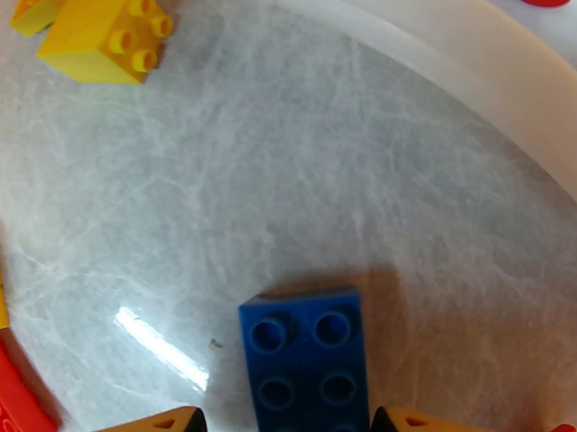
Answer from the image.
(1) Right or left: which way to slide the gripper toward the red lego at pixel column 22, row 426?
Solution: left
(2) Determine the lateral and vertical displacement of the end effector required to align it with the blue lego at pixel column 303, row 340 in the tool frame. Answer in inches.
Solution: 0.1 right / 0.9 up
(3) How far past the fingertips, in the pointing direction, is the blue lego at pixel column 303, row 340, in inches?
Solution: 0.3
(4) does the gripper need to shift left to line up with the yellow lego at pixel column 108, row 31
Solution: yes
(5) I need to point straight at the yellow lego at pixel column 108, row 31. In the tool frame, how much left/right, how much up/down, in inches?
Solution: 2.3 left / 4.1 up
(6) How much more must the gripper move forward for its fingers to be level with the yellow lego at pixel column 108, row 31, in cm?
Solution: 5.2
